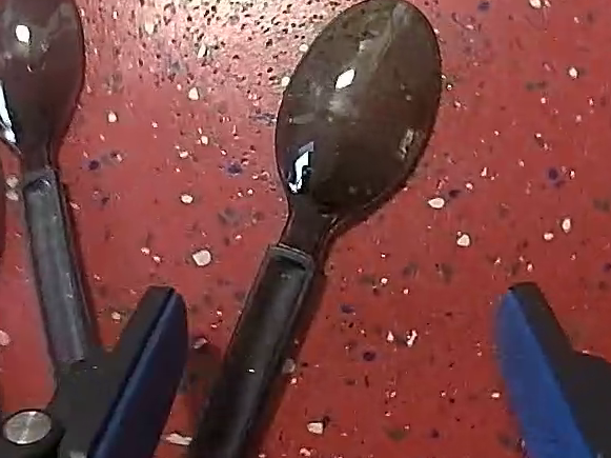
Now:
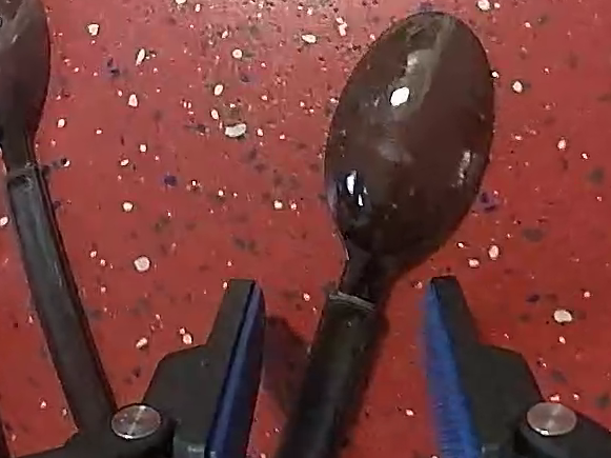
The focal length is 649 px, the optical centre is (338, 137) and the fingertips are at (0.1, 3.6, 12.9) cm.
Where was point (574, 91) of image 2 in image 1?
out of view
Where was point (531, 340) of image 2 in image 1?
[610, 306]
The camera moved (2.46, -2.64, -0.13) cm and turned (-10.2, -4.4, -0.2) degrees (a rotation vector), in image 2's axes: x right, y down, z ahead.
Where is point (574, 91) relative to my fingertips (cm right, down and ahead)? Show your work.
Match in image 1: out of view, so can't triangulate
Estimated depth ~ 12.3 cm
Right of the camera ~ 4.7 cm
Down from the camera ~ -0.9 cm
From the fingertips = (right, down, depth) - fingertips = (4.7, -0.9, 12.3) - (0.1, 3.6, 12.9) = (4.6, -4.5, -0.6) cm
Between the fingers? no
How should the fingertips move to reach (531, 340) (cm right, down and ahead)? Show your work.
Match in image 1: (610, 306)
Lens distortion: noticeable, but triangulation still works here
Corrected for the turn = (610, 306) rotated by (10.2, 4.4, 0.2) degrees = (661, 192)
Parallax in y = 192 - 340 = -148 px
Pixels from centre = 192 - 137 = 55 px
Depth = (focal length * move down - pixels from centre * move ahead) / parallax = (649 * (-2.64) - 55 * (-0.13)) / (-148) = (-1713.36 - (-7.15)) / (-148) = -1706.21 / (-148) = 11.5 cm
Right of the camera ~ 3.7 cm
Down from the camera ~ 3.9 cm
From the fingertips = (right, down, depth) - fingertips = (3.7, 3.9, 11.5) - (0.1, 3.6, 12.9) = (3.6, 0.3, -1.4) cm
Between the fingers? maybe
